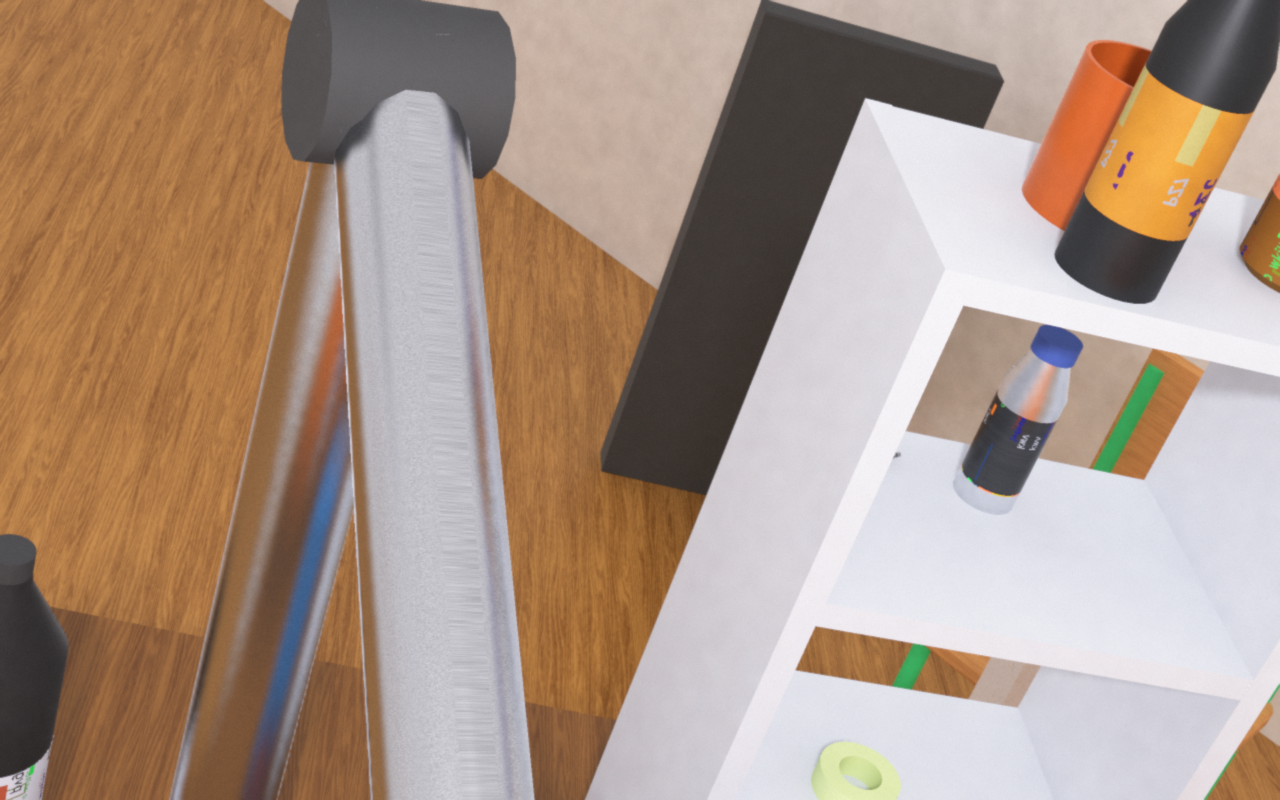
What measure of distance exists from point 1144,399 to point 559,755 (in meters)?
1.481

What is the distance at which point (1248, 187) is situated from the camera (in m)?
3.266

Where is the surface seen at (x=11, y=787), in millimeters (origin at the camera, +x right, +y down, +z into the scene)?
(-410, 253, 1184)

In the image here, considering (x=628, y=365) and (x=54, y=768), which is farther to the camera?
(x=628, y=365)

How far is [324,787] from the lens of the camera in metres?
1.461

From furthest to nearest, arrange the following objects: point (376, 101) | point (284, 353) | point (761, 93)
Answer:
point (761, 93)
point (284, 353)
point (376, 101)

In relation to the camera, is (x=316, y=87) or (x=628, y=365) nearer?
(x=316, y=87)

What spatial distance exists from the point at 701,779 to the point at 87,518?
6.781 ft

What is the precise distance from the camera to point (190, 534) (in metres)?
3.036

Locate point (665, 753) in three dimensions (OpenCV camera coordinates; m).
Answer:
(0.017, 0.242, 1.242)

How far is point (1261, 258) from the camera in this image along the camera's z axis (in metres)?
1.047

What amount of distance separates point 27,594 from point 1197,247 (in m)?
0.744

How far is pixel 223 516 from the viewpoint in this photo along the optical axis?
310.0cm

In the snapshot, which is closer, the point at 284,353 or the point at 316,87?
the point at 316,87

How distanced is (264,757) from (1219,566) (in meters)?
0.619

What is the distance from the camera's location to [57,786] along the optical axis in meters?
1.381

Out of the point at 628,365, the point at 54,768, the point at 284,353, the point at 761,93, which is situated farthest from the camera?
the point at 628,365

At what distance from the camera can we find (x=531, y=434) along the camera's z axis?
3.589 meters

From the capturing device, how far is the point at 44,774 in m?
1.218

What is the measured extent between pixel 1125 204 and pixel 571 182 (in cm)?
345.4

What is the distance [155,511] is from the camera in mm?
3058

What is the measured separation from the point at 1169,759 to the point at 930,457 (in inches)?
9.92

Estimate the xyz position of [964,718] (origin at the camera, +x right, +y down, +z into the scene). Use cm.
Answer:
(24.7, 24.2, 138.1)
